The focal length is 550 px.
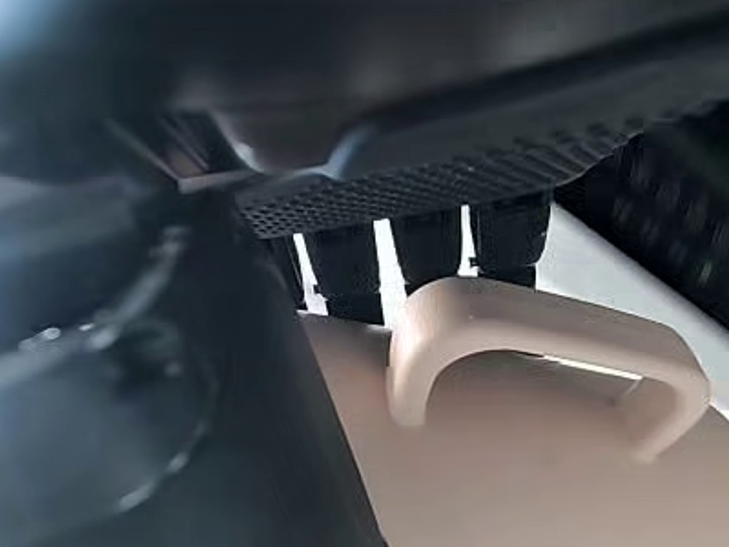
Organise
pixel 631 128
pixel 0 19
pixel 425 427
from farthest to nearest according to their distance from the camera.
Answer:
pixel 425 427 > pixel 631 128 > pixel 0 19

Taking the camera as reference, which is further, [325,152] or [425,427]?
[425,427]

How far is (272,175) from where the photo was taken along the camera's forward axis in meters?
0.06

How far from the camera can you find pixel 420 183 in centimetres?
8.2

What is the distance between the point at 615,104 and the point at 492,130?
1.4cm

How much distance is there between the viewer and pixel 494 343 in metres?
0.09

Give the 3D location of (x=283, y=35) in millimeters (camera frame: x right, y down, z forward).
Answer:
(-7, -21, 49)

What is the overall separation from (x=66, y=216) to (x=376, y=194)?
0.04m

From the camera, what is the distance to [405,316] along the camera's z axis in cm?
9.5

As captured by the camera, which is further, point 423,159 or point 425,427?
point 425,427

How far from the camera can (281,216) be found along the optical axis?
8.3cm

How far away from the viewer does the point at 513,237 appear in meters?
0.13

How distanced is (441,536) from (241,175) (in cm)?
7.0

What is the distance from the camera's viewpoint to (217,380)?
0.182 feet

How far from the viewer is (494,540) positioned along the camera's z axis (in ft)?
0.31

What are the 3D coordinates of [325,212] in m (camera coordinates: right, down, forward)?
(-0.006, -0.010, 0.087)
